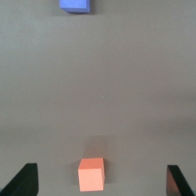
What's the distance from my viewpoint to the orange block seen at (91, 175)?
Its depth is about 0.559m.

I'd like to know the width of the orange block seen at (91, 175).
Approximately 0.067m.

